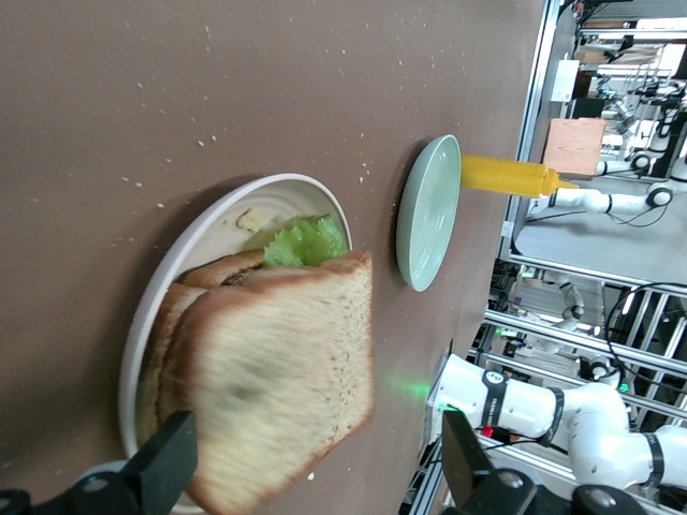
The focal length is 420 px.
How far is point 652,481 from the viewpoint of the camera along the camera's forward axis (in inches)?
29.32

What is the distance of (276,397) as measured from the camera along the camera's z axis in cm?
21.5

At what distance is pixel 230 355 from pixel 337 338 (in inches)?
2.97

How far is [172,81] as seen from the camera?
7.17 inches

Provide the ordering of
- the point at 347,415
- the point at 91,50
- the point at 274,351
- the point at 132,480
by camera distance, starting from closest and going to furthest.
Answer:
1. the point at 132,480
2. the point at 91,50
3. the point at 274,351
4. the point at 347,415

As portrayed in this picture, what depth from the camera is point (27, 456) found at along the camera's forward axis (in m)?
0.161

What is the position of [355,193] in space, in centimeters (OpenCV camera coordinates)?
(0.8, -6.1, 36.8)

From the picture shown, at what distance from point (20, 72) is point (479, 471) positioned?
185 mm

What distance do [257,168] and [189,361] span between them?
121mm

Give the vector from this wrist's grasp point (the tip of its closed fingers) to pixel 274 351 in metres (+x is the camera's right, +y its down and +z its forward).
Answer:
(-0.027, -0.017, 0.046)

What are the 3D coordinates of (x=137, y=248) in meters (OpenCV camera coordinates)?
(-0.094, -0.006, 0.186)

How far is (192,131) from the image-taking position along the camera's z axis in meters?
0.198

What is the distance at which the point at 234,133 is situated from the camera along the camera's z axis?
0.223m

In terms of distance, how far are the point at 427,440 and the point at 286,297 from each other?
0.910m

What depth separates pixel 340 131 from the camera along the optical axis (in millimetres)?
321

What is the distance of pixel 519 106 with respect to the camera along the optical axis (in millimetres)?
1197

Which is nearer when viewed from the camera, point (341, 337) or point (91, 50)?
point (91, 50)

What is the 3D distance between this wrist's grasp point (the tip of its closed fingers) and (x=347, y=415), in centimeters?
10.4

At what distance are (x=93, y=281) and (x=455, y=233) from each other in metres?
0.699

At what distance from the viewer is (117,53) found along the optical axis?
0.159 m

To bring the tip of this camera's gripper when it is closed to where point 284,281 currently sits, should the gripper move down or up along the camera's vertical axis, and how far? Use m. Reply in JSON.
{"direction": "up", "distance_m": 0.052}

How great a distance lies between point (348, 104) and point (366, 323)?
17.1 centimetres

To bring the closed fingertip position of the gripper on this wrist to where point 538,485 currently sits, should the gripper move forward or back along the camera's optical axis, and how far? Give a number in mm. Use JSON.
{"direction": "back", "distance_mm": 62}

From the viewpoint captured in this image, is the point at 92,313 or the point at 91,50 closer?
the point at 91,50

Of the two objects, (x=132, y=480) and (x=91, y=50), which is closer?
(x=132, y=480)

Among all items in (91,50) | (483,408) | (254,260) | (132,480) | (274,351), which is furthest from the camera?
(483,408)

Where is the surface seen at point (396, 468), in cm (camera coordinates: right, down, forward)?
(9.5, 39.4, 79.0)
